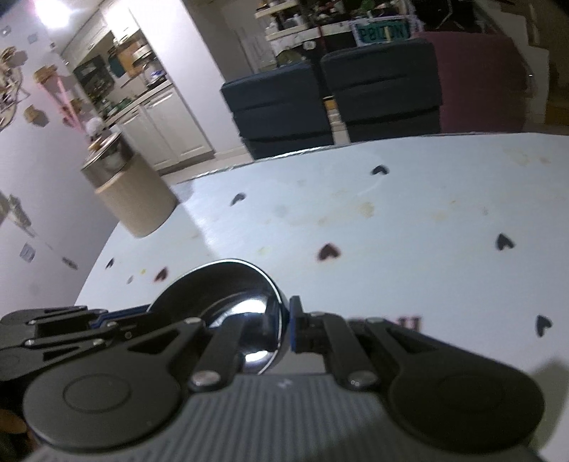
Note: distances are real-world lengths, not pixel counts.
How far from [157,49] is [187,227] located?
1.886 meters

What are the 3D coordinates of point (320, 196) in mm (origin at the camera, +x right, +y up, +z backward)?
(53, 76, -408)

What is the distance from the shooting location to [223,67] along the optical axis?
1.578m

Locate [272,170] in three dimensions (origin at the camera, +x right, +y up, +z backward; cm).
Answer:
(-2.7, 14.6, -50.3)

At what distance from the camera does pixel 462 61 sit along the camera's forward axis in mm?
890

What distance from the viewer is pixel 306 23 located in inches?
50.99

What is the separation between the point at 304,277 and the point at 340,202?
0.132 metres

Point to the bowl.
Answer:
[227, 284]

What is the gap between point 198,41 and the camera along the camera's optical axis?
1366 mm

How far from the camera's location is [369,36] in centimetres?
122.5

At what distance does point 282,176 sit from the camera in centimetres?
47.8

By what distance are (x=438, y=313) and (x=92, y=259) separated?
3.592ft

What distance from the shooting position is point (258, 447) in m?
0.039

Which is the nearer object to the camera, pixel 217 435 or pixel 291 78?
pixel 217 435

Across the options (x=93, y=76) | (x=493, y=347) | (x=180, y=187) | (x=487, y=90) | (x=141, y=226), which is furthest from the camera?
(x=93, y=76)

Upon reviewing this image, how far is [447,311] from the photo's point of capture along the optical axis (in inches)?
9.26

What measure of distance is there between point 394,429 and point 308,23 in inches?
77.27

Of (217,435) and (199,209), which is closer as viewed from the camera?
(217,435)
